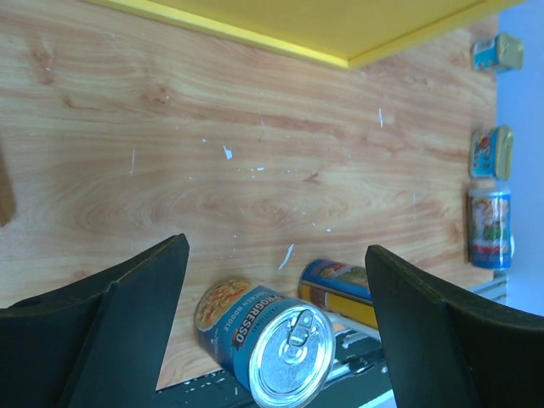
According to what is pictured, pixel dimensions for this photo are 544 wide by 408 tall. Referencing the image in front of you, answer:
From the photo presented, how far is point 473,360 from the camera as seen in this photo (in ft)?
0.22

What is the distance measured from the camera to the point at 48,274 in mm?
257

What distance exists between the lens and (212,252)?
13.23 inches

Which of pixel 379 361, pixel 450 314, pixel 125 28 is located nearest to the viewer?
pixel 450 314

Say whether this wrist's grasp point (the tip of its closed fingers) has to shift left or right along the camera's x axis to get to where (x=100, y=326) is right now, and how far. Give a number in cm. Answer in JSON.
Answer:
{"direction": "left", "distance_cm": 4.1}

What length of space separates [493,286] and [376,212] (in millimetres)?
434

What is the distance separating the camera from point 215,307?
0.30m

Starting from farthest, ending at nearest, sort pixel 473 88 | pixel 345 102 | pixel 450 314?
pixel 473 88, pixel 345 102, pixel 450 314

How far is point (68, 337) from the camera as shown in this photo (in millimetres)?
65

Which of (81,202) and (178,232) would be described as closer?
(81,202)

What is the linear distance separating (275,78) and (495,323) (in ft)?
1.16

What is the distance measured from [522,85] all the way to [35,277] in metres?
0.90

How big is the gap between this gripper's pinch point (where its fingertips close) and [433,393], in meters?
0.08

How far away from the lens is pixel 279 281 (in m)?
0.38

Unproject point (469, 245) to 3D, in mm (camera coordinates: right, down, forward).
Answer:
(372, 74, 637)

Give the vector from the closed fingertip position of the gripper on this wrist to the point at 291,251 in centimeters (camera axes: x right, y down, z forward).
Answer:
(1.7, 3.3, 24.3)

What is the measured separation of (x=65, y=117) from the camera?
26.1 centimetres

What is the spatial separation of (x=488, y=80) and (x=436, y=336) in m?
0.76

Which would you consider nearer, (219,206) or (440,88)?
(219,206)

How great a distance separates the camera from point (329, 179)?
424mm

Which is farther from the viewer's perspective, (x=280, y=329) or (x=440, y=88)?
(x=440, y=88)

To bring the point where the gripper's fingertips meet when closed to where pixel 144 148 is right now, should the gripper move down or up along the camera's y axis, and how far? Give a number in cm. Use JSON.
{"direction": "up", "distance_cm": 7.1}

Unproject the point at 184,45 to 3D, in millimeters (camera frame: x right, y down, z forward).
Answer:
(-88, -154, 313)

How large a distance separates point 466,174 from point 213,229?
0.52m

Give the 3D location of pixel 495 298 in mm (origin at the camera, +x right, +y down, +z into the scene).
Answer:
(480, 201, 720)

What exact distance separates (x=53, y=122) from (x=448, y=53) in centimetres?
61.0

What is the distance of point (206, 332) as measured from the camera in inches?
11.74
